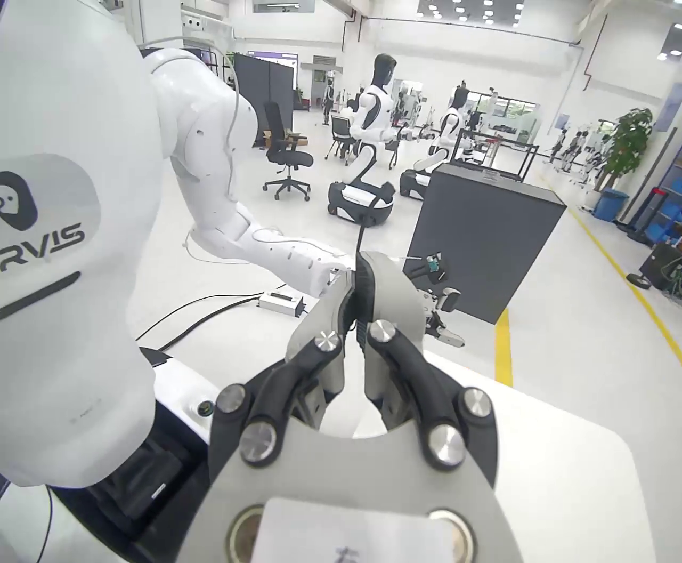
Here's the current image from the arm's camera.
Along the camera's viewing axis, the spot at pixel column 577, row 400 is 1.44 meters out.
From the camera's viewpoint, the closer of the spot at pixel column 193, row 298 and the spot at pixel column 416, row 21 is the spot at pixel column 193, row 298.
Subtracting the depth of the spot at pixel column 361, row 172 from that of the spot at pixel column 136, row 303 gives -0.85 meters.
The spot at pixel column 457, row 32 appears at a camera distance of 4.56 meters.
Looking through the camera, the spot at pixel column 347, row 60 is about 5.24 meters away.
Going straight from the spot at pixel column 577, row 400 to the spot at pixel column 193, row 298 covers 2.45 meters.
